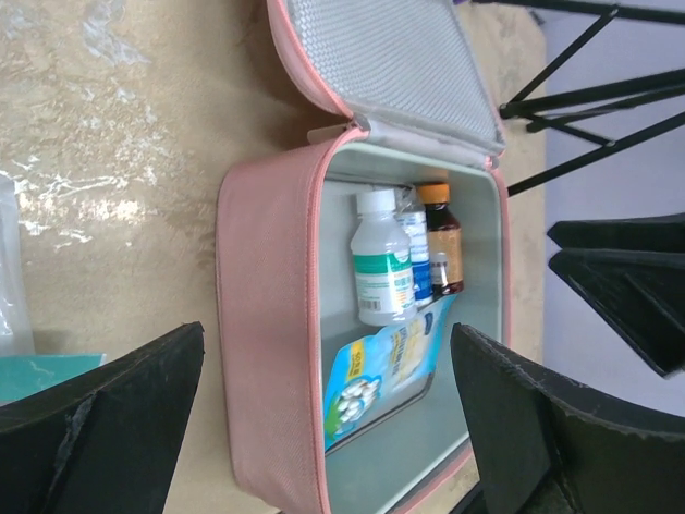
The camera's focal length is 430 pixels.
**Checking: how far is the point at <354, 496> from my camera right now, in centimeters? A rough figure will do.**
26

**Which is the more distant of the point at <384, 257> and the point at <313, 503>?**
point at <384, 257>

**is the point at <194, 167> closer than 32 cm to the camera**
yes

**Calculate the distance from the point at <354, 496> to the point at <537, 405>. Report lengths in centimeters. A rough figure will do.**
22

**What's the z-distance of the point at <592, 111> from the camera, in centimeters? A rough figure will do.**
58

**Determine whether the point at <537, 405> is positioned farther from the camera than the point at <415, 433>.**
no

